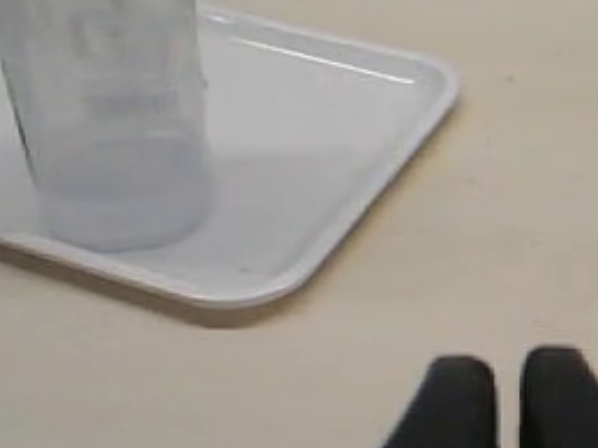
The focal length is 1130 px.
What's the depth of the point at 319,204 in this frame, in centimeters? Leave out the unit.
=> 46.5
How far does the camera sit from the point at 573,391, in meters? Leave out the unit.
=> 0.103
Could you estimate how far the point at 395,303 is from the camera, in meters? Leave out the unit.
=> 0.422
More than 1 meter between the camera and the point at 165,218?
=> No.
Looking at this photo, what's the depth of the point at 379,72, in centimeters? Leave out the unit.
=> 55.0
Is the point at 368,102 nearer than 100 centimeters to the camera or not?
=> Yes.
